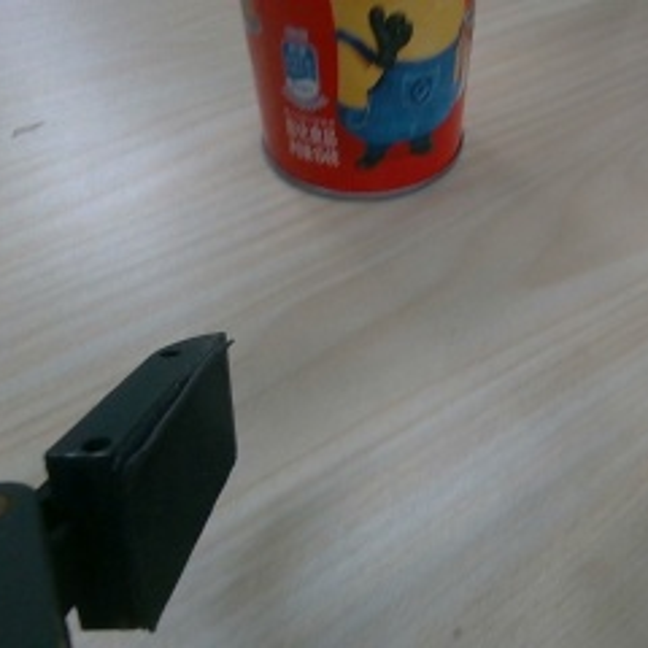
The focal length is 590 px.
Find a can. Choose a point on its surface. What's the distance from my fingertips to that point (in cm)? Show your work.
Where the fingertips would meet: pixel (449, 363), depth ~ 11.4 cm
Can: pixel (357, 60), depth ~ 15.0 cm
Forward = object depth - fingertip depth = 15.0 - 11.4 = 3.6 cm
Right of the fingertips ~ -2.0 cm
Down from the fingertips ~ -7.5 cm
Distance = sqrt(forward**2 + right**2 + down**2) = sqrt(3.6**2 + (-2.0)**2 + (-7.5)**2) = 8.6 cm
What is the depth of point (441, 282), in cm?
16.5
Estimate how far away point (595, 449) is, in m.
0.134
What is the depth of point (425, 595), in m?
0.114
